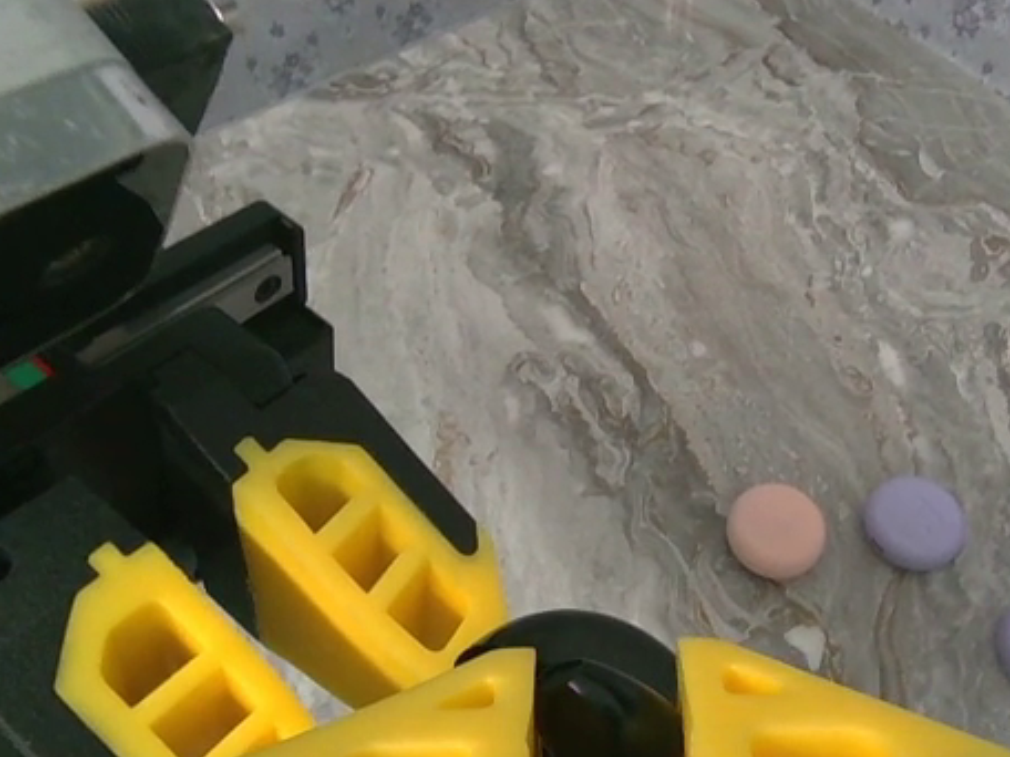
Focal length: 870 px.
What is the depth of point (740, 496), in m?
0.44
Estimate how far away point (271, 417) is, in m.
0.13
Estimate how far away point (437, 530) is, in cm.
13.8
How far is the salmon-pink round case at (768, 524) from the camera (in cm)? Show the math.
Actual span: about 4.9 cm
Opposite edges: (739, 495), (811, 567)
Span in pixels = sqrt((811 - 739)^2 + (567 - 495)^2) = 102 px
Depth = focal length * actual span / span in pixels = 870 * 4.9 / 102 = 41.8 cm
